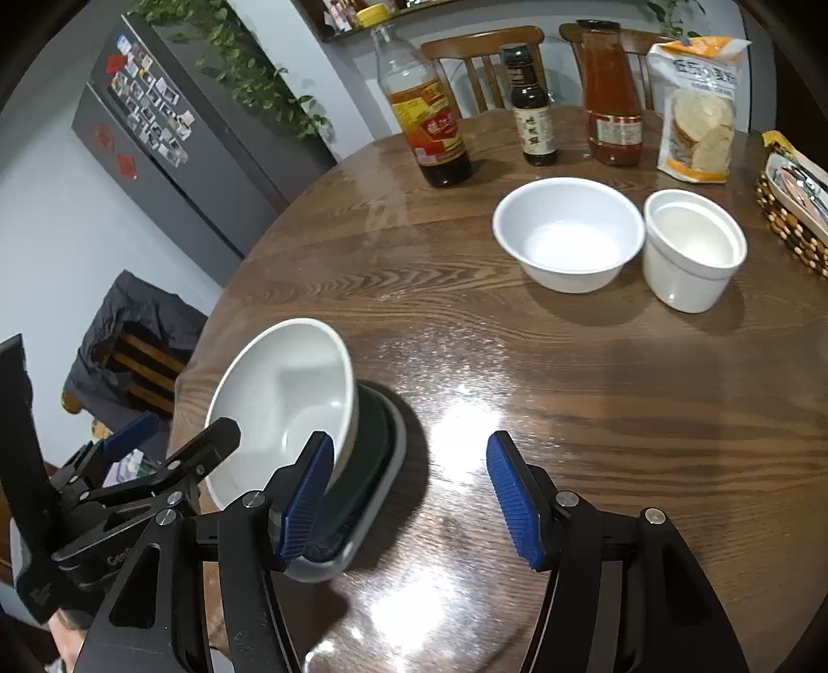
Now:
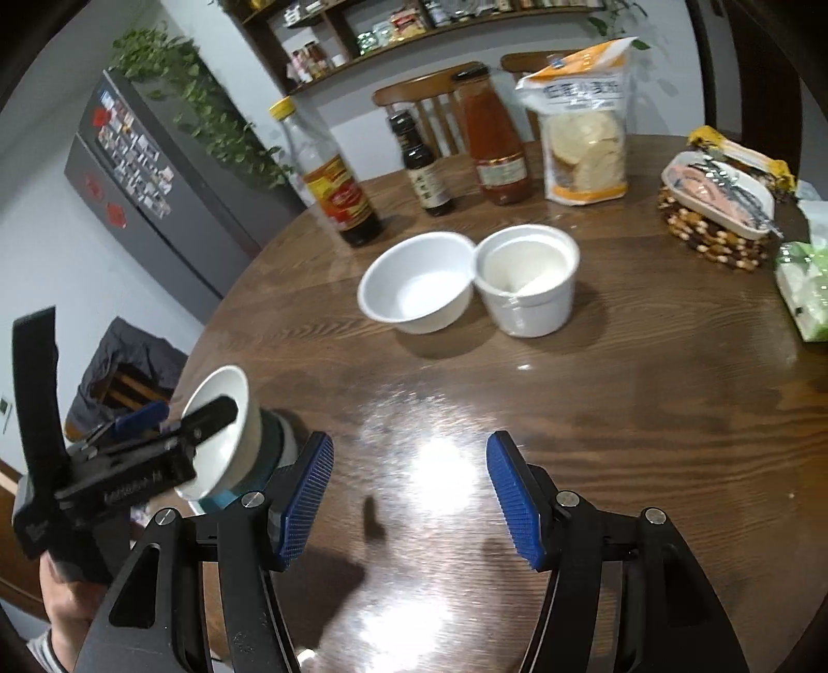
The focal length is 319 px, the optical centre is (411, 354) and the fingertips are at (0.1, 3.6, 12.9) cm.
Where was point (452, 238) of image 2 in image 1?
[596, 187]
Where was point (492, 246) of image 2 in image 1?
[656, 205]
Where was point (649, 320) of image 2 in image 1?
[773, 312]
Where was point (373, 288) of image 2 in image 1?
[508, 227]
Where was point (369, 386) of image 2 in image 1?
[496, 353]
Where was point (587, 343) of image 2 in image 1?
[732, 326]
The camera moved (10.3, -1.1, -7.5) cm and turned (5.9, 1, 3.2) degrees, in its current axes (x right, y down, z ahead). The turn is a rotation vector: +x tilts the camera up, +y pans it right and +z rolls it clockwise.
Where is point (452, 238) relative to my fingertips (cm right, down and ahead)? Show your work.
Same point in image 1: (596, 187)
Lens distortion: too large to triangulate
Depth by eye ≈ 29.6 cm
Right of the camera ≈ 4.0 cm
Down from the camera ≈ -11.3 cm
Offset = (right, down, depth) - fingertips = (4.0, -11.3, 29.6) - (0.1, 3.6, 12.9) = (3.9, -14.9, 16.7) cm
Would closing now pinch that exact spot? no
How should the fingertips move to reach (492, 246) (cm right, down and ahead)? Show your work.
Same point in image 1: (656, 205)
Lens distortion: too large to triangulate
Depth by eye ≈ 25.4 cm
Right of the camera ≈ 6.9 cm
Down from the camera ≈ -9.2 cm
Offset = (right, down, depth) - fingertips = (6.9, -9.2, 25.4) - (0.1, 3.6, 12.9) = (6.8, -12.8, 12.5) cm
Would closing now pinch that exact spot? no
